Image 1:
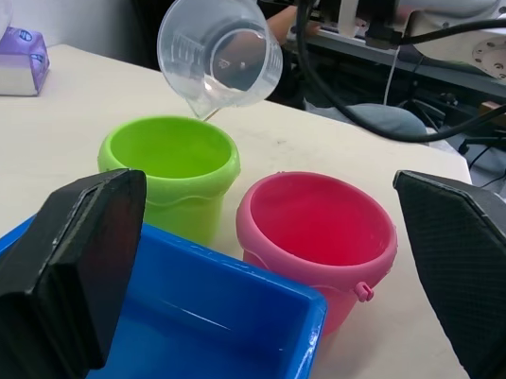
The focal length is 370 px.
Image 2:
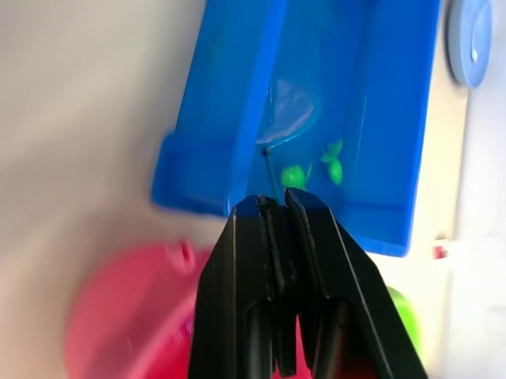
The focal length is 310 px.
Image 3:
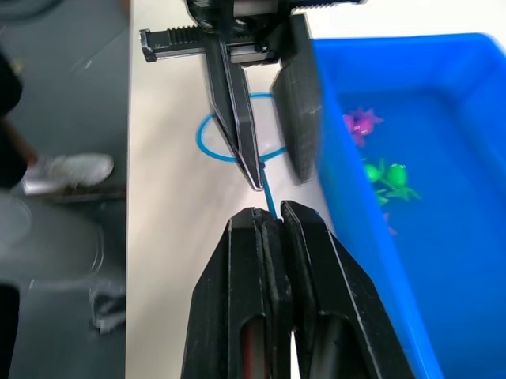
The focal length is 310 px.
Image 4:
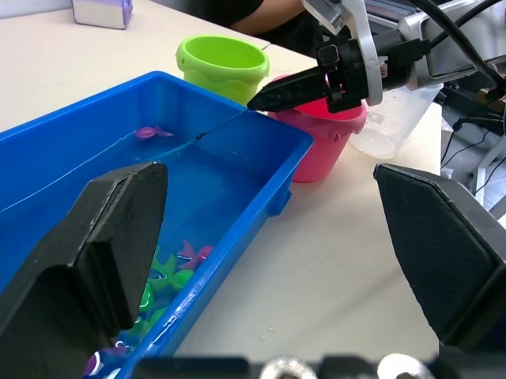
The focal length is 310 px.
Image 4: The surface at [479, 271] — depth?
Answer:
Depth: 2.3 in.
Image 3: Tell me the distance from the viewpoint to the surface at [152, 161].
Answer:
Maybe 12.4 in.
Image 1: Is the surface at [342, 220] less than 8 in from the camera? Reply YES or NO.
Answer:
NO
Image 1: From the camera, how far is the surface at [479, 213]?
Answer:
Around 2.7 in.
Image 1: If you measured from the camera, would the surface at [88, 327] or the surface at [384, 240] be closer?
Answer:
The surface at [88, 327] is closer to the camera.
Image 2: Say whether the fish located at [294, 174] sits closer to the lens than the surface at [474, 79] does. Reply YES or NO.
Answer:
YES
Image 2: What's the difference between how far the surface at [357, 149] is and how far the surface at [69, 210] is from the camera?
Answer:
Just about 4.6 in.
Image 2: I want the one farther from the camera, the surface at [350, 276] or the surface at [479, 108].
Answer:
The surface at [479, 108] is the farther one.
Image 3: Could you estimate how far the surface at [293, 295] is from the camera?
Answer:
Depth: 2.6 in.
